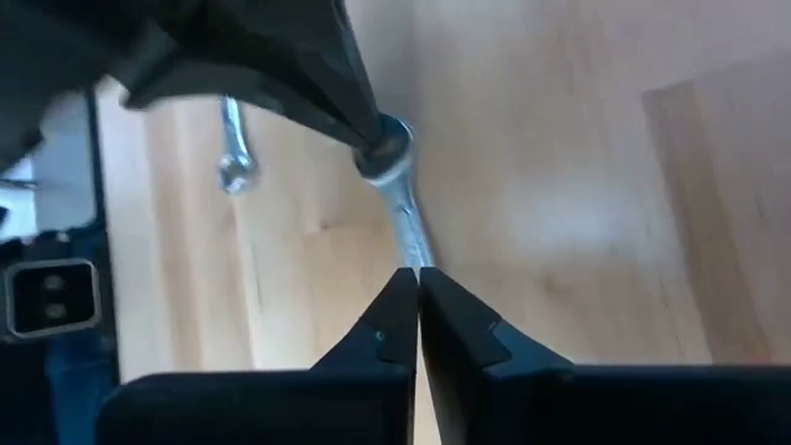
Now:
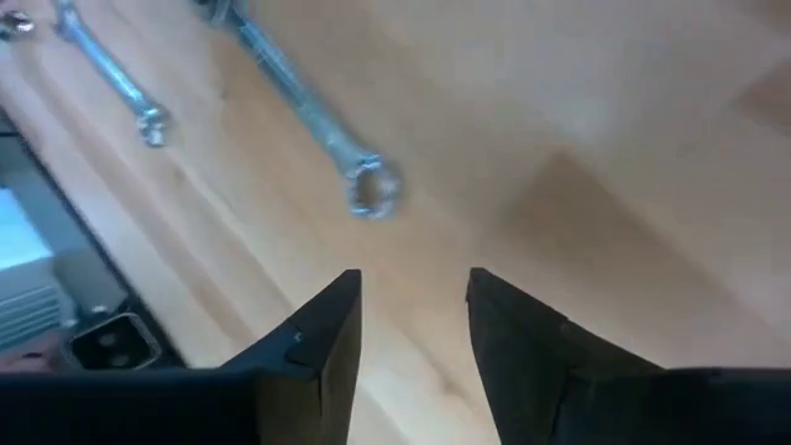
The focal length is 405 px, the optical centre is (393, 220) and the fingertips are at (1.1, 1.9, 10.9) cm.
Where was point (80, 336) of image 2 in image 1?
[27, 269]
